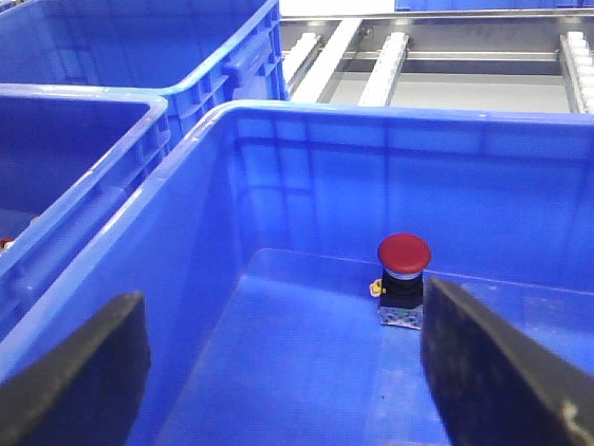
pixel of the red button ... [404, 254]
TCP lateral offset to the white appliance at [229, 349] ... Not visible
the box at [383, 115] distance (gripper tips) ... 11.2 in
